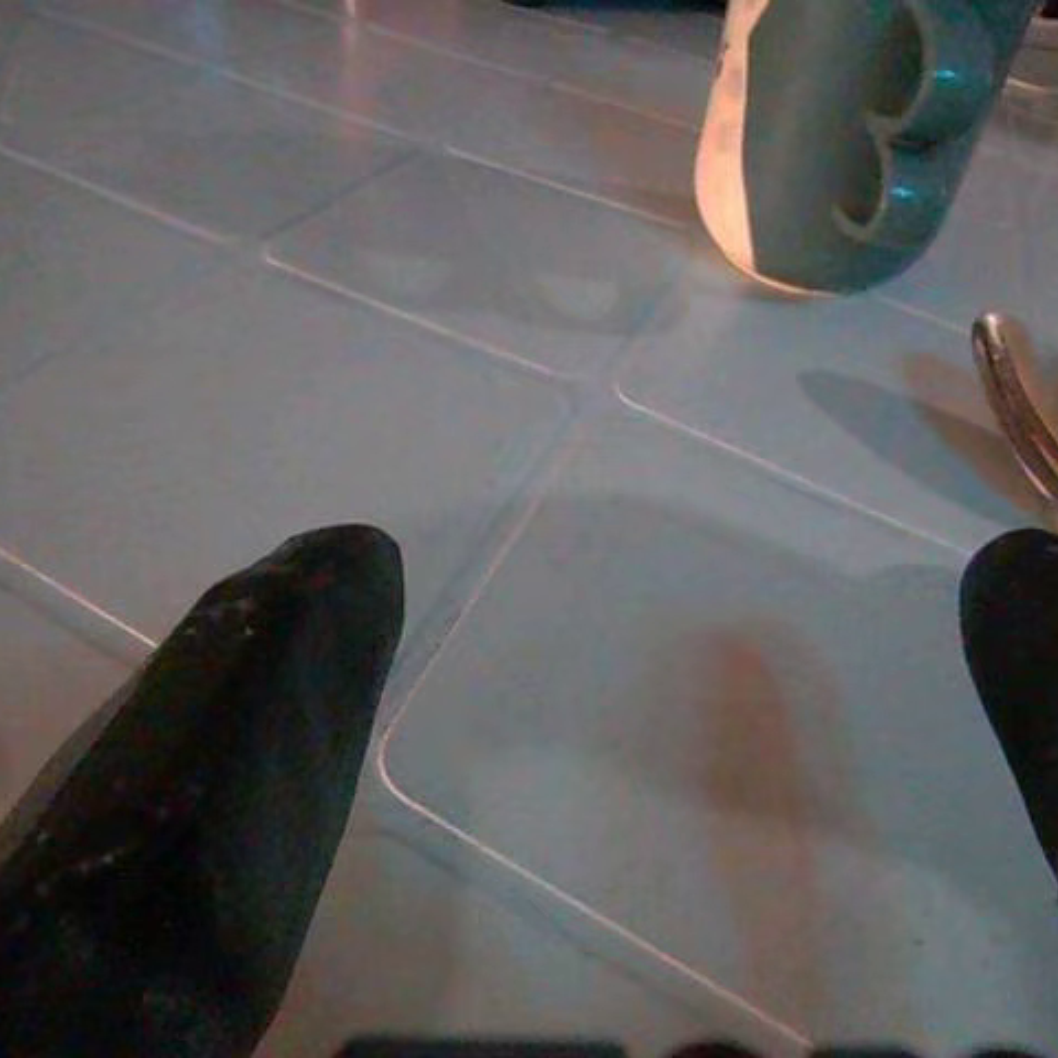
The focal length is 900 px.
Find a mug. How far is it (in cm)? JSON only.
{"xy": [854, 135], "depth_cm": 20.6}
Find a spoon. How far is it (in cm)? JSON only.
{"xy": [1048, 430], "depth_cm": 18.9}
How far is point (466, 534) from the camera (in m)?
0.153
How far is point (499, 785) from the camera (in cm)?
11.9
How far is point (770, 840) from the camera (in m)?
0.119
